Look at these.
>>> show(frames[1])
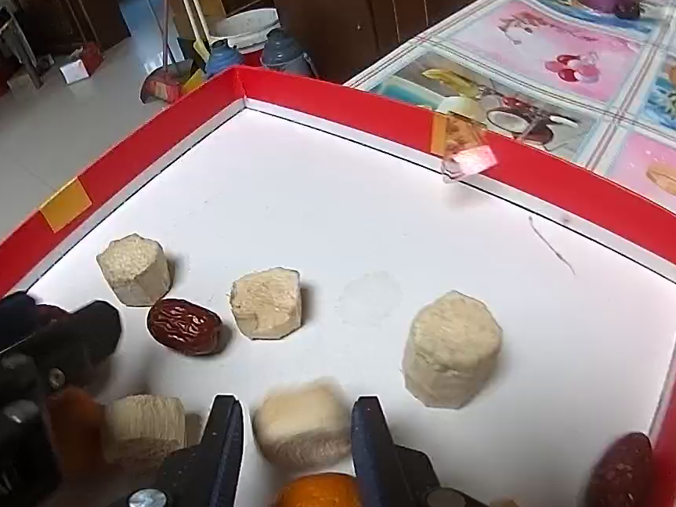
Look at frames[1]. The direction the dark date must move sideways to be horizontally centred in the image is right.
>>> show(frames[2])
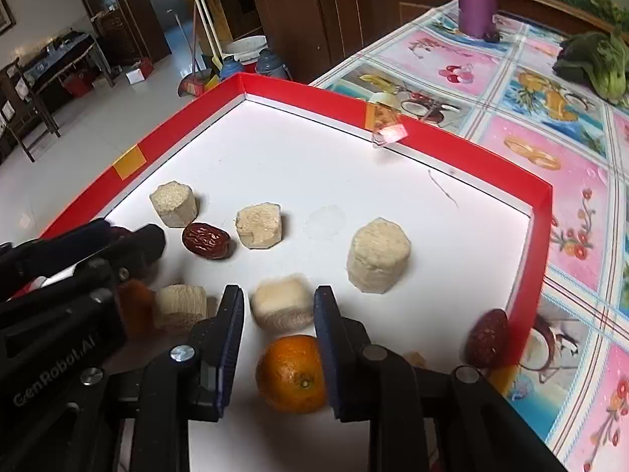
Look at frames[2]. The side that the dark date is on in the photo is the left.
